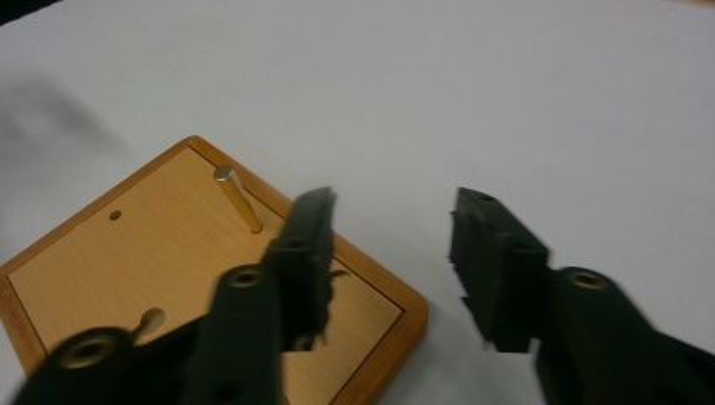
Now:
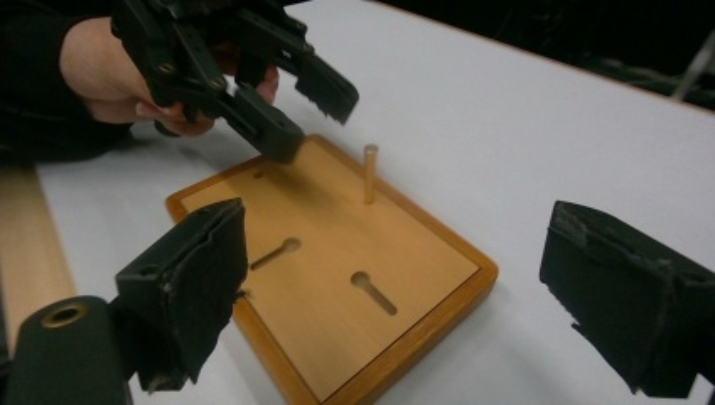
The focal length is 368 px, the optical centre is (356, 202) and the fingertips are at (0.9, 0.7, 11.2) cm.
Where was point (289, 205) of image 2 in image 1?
[152, 255]
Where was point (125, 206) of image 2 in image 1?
out of view
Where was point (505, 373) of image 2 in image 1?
out of view
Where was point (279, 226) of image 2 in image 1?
[138, 294]
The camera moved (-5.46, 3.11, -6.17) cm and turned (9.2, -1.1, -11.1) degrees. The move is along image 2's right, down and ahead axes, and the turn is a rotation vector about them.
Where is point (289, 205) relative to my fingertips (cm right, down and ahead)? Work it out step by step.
Same point in image 1: (152, 255)
Lens distortion: small
Corrected for the turn = (152, 255) rotated by (-9.2, 1.1, 11.1) degrees = (143, 275)
Disparity in x = 143 - 289 = -146 px
Pixels from centre = 143 - 356 = -213 px
Depth = (focal length * move right - pixels from centre * move ahead) / disparity = (368 * (-5.46) - (-213) * (-6.17)) / (-146) = (-2009.28 - 1314.21) / (-146) = -3323.49 / (-146) = 22.8 cm
Right of the camera = (x - centre x) * depth / focal length = (289 - 356) * 22.8 / 368 = -4.2 cm
Down from the camera = (y - centre y) * depth / focal length = (205 - 202) * 22.8 / 368 = 0.2 cm
Offset = (right, down, depth) - fingertips = (-4.2, 0.2, 22.8) - (0.9, 0.7, 11.2) = (-5.1, -0.5, 11.6) cm
Between the fingers? no
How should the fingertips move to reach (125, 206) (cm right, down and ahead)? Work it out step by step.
Same point in image 1: out of view, so can't triangulate
Depth by eye ~ 25.7 cm
Right of the camera ~ -16.3 cm
Down from the camera ~ 0.3 cm
Offset = (right, down, depth) - fingertips = (-16.3, 0.3, 25.7) - (0.9, 0.7, 11.2) = (-17.2, -0.4, 14.5) cm
Between the fingers? no
